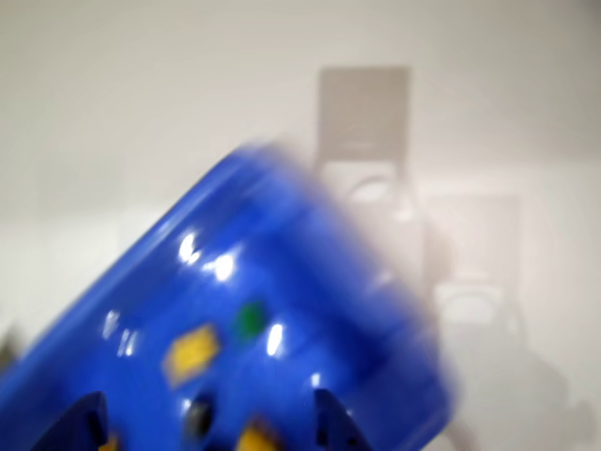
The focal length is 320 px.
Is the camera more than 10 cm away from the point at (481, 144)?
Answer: yes
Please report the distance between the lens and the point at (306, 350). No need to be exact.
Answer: 19 cm
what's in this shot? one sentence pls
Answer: A blurry view of a shiny blue container with small yellow, green and dark pieces in it, against a pale surface with shadows on it, and black gripper tips at the bottom edge.
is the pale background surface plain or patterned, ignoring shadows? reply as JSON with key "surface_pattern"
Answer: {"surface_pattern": "plain"}
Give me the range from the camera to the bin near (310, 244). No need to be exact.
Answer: 19 cm
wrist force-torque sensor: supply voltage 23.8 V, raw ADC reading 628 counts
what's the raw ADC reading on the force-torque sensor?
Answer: 628 counts
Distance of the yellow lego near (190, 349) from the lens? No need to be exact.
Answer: 19 cm
